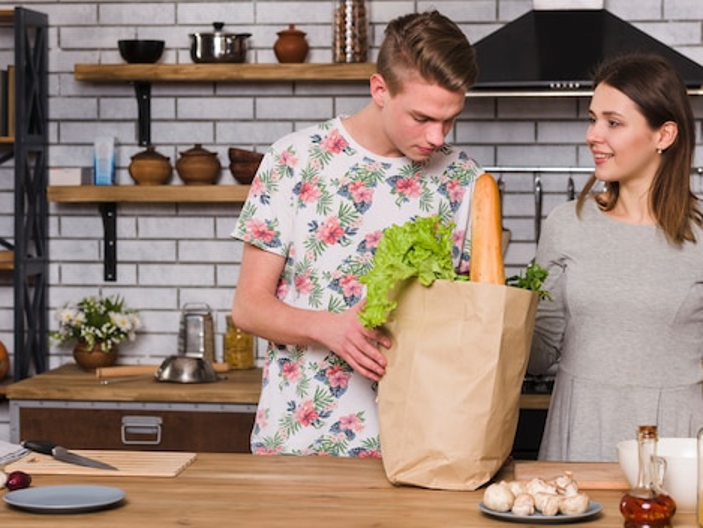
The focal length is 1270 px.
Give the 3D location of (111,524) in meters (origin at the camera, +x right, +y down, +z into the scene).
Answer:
(-0.39, 0.42, 2.07)

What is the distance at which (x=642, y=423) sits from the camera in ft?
9.35

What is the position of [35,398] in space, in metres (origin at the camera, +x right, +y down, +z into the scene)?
(-1.11, 0.47, 4.50)

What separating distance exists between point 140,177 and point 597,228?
240 centimetres

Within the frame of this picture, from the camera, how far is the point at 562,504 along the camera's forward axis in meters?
2.08

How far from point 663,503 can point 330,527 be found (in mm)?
527

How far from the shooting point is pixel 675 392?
2859 mm

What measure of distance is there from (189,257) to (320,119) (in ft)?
2.49

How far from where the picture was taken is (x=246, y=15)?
5.04 metres

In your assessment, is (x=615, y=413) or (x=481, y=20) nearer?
(x=615, y=413)

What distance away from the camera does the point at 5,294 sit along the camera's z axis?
17.1 feet

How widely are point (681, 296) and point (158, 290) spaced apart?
2.74 m

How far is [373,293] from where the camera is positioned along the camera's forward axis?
7.30 ft

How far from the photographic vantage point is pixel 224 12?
199 inches

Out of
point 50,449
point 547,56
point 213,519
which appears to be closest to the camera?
point 213,519

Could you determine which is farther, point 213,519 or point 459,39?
point 459,39

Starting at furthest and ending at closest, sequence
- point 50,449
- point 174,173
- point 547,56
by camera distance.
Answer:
point 174,173
point 547,56
point 50,449

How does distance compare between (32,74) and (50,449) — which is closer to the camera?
(50,449)

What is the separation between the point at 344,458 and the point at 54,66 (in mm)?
3054

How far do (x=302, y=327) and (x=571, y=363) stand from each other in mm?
703

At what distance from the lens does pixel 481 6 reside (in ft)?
16.0

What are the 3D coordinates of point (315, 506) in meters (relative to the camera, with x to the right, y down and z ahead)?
(-0.06, 0.41, 2.18)

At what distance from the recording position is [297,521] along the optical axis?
2.07 meters
